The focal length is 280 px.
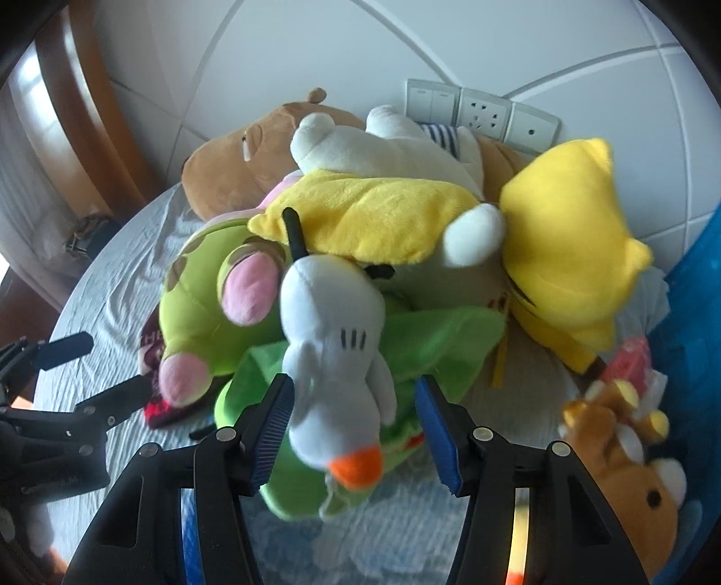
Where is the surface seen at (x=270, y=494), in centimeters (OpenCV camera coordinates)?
(-5.2, 11.6, 13.7)

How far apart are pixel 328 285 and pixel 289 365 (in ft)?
0.14

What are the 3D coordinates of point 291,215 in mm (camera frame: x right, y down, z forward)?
(-33, -48, 138)

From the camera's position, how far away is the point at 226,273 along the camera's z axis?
154 mm

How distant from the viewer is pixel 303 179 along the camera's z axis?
0.16 metres

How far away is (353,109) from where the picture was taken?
37.8 centimetres

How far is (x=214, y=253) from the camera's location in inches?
6.89

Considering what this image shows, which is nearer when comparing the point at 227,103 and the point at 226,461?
the point at 226,461

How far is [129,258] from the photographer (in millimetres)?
395

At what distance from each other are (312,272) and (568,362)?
30.8 cm

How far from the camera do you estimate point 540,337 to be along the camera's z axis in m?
0.26

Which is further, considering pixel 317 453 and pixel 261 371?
pixel 261 371

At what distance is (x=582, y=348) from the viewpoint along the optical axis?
0.24 metres

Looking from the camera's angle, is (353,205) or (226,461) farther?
(353,205)

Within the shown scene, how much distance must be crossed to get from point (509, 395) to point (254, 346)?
0.846 feet

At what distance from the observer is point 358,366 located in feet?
0.42

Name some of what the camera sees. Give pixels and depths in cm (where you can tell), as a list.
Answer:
- blue basket (694,342)
- yellow-and-white plush (374,221): 13.5 cm
- brown bear plush (631,473)
- green plush (431,347): 14.7 cm
- yellow star plush (563,251): 13.0 cm
- white duck plush (333,361): 12.6 cm

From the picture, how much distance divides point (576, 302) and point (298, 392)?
0.556ft
